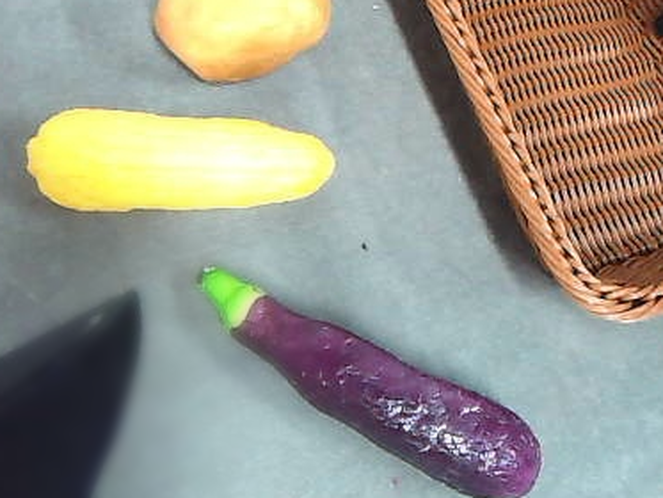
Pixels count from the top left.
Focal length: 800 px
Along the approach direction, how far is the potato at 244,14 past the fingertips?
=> Approx. 11 inches.
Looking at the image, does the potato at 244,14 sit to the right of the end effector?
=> Nope.
